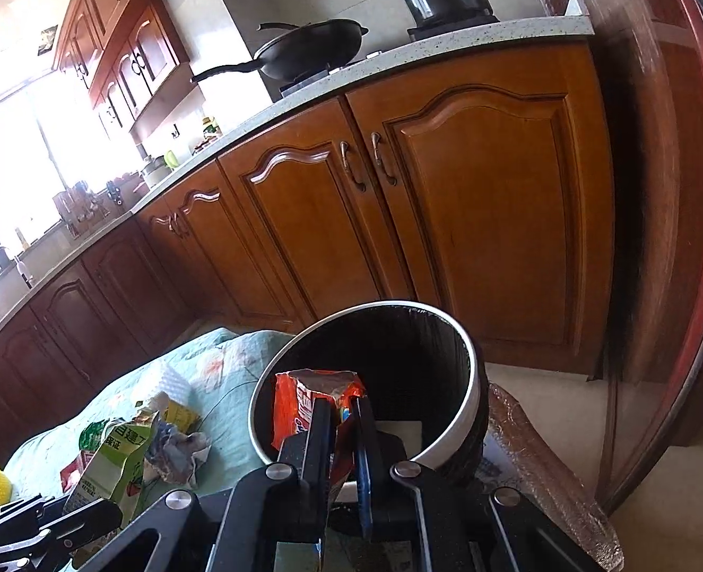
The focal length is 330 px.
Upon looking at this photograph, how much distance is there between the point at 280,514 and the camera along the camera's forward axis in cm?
6.2

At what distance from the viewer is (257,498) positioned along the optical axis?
0.196ft

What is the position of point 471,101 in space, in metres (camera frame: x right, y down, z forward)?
(0.203, -0.316, 0.466)

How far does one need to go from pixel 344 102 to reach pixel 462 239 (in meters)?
0.364

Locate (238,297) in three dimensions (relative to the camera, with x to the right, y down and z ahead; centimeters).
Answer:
(-46.8, 4.0, 130.6)

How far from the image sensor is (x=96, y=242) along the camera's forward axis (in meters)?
1.279

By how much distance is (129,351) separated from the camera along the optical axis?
1.427m

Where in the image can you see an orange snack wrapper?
(314, 393)

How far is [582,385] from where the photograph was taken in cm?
65.7

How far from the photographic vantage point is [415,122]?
1.784 feet

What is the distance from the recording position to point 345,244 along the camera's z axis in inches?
32.39

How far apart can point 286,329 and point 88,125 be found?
2.127 metres

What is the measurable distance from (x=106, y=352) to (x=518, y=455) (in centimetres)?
178.5

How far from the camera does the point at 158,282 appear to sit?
1.559 m

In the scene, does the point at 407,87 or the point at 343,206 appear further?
the point at 343,206

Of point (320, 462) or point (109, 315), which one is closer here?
point (320, 462)

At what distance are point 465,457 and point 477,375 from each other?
6.2 cm
